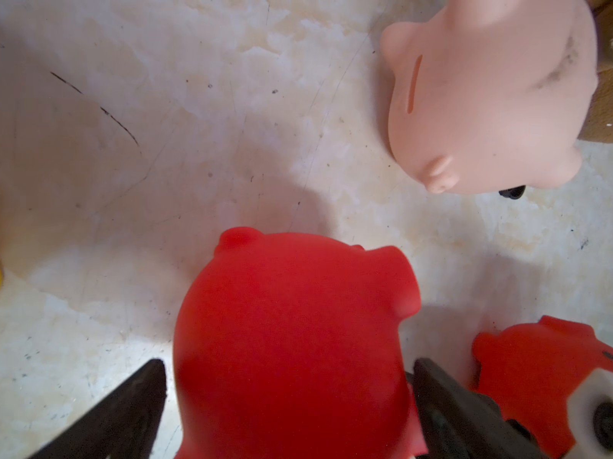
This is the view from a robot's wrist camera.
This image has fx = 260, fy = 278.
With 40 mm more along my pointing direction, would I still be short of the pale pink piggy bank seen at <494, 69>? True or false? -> true
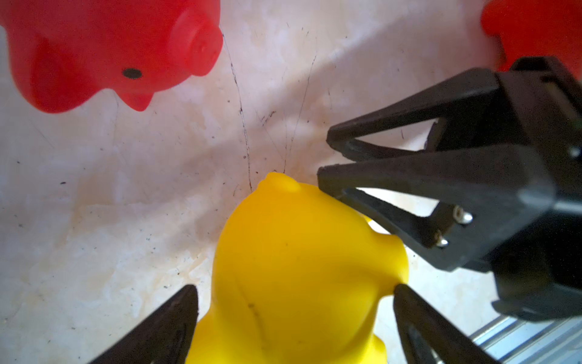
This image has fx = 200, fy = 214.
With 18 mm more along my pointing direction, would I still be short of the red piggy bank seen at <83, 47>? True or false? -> true
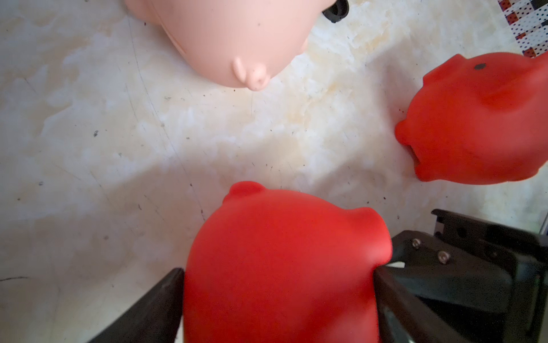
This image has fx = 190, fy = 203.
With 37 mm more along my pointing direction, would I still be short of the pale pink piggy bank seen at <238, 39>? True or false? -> true
